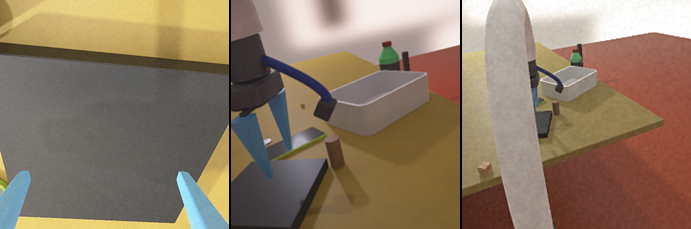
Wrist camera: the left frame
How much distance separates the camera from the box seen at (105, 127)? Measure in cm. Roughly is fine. approx. 15 cm
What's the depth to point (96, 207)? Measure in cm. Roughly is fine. approx. 20 cm
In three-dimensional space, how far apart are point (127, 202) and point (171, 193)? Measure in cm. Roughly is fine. approx. 4 cm
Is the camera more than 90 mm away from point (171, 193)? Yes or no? yes
